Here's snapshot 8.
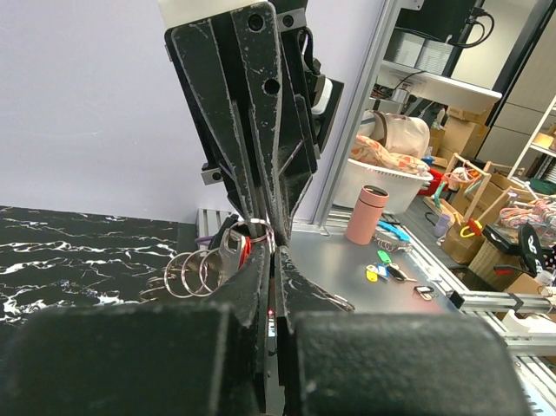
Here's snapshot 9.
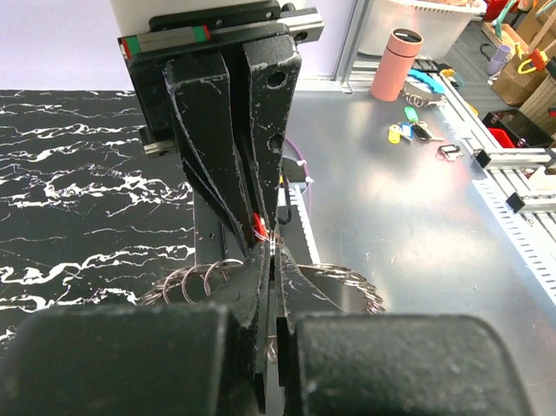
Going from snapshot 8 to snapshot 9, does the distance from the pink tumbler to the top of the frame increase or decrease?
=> Decrease
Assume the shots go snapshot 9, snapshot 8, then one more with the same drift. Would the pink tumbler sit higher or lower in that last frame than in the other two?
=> Lower
